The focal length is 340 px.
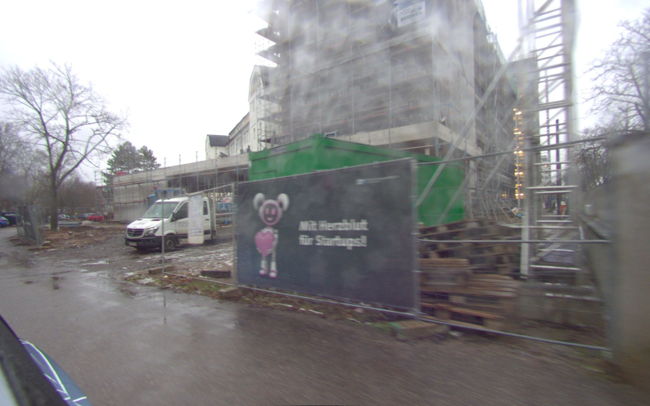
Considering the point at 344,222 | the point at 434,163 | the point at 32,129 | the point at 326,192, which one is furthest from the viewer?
the point at 32,129

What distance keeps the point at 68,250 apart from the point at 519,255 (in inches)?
691

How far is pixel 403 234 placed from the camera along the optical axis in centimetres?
402

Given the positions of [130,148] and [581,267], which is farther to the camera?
[130,148]

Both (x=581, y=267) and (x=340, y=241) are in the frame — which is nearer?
(x=340, y=241)

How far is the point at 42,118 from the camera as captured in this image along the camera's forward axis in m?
21.4

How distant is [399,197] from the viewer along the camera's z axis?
411cm

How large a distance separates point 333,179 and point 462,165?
6927 mm

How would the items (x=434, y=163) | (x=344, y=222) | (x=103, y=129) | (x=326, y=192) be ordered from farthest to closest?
(x=103, y=129)
(x=434, y=163)
(x=326, y=192)
(x=344, y=222)

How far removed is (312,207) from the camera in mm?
4948

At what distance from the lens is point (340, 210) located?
4.63m

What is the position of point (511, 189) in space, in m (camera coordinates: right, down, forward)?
(35.84, -2.30, 63.14)

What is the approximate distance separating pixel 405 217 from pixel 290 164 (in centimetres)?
333

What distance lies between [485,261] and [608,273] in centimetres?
161

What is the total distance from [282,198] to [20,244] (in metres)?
18.9

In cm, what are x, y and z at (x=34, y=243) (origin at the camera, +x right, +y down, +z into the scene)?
(-1480, 210, 1752)

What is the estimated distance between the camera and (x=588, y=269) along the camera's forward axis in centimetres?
568

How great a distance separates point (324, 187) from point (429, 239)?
1667 mm

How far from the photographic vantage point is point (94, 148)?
20827 millimetres

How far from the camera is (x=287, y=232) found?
5.28 metres

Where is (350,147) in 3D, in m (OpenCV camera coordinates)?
(0.61, -1.05, 6.77)

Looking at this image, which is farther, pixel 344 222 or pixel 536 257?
pixel 536 257

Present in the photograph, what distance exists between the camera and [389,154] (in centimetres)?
769
